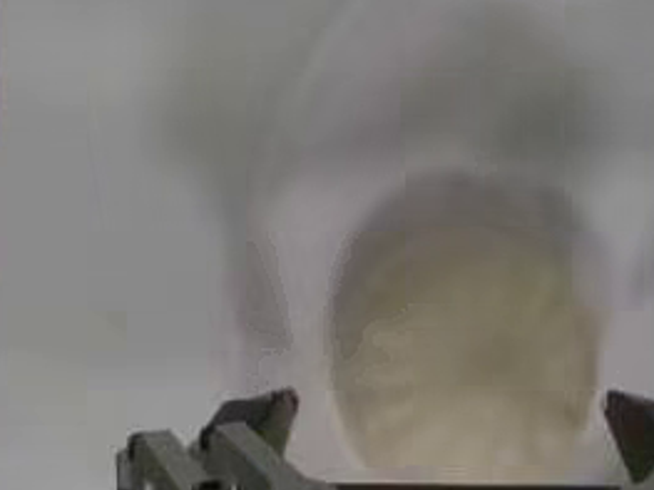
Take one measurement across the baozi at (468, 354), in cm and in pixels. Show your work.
Real size ≈ 8.4 cm
Edges: (334, 354), (595, 354)
Apparent size = 595 - 334 = 261 px
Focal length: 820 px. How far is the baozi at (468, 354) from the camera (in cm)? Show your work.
Distance from the camera = focal length × real size / apparent size = 820 × 8.4 / 261 = 26.4 cm
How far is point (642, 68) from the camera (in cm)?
25.9
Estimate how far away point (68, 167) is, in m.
0.260
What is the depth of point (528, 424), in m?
0.262
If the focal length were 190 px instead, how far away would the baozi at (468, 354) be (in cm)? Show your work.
Distance from the camera = focal length × real size / apparent size = 190 × 8.4 / 261 = 6.1 cm
